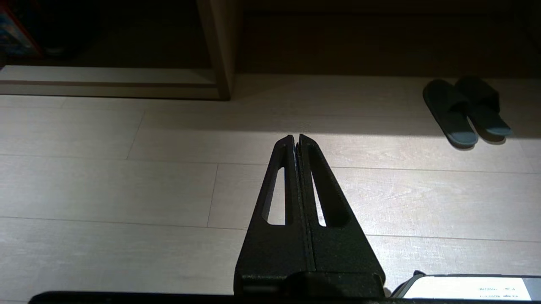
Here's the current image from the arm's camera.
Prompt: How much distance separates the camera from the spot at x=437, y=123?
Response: 885 mm

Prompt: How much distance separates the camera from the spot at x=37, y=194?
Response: 794 mm

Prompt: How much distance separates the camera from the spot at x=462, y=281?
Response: 418 mm

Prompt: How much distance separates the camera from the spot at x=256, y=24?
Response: 1171 mm

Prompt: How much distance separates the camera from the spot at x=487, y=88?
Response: 897 mm

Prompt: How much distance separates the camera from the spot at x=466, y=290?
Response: 416 mm

